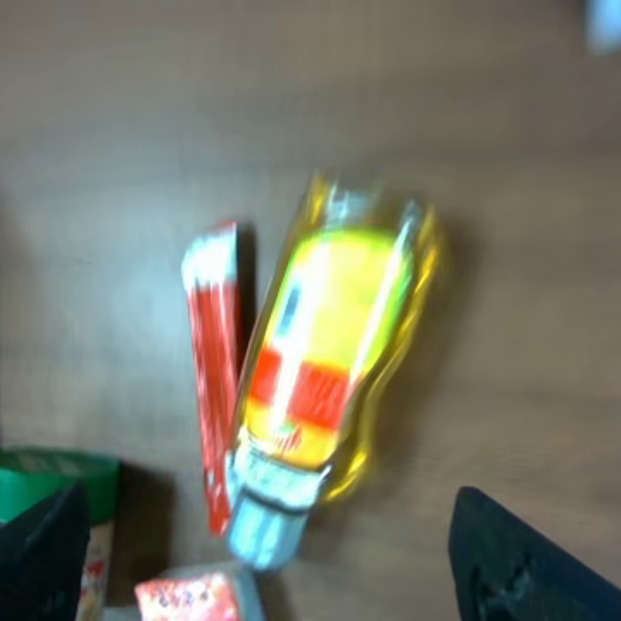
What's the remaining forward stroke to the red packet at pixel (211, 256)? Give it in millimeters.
192 millimeters

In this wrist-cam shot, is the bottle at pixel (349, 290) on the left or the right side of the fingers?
Right

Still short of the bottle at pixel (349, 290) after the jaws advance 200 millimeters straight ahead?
Nope

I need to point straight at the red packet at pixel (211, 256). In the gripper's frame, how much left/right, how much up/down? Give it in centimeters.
Left by 3.0 centimeters, then down by 2.1 centimeters

